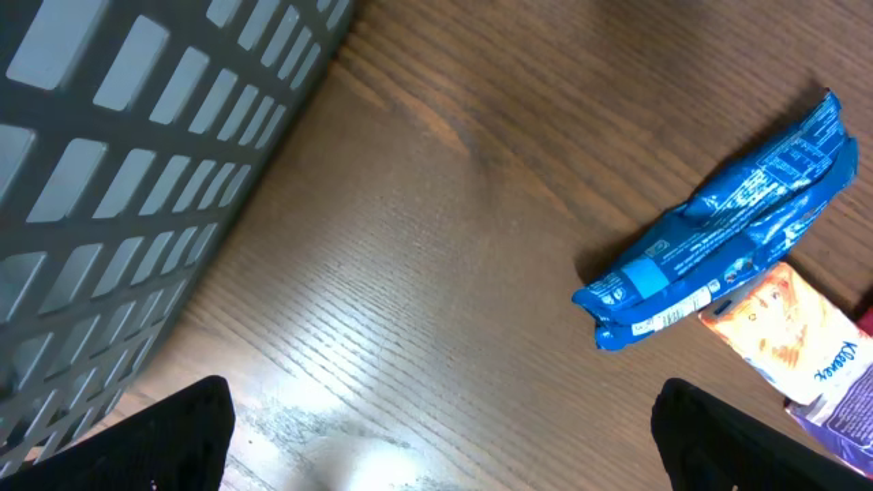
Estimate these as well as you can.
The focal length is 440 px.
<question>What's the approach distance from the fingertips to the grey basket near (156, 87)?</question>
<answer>0.069 metres</answer>
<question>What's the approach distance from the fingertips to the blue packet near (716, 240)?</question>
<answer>0.160 metres</answer>
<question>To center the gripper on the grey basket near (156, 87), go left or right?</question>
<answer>left</answer>
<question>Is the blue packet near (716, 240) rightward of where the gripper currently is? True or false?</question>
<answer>true</answer>
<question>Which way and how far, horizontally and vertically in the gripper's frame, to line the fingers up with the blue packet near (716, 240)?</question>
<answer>0.161 metres right and 0.037 metres down</answer>
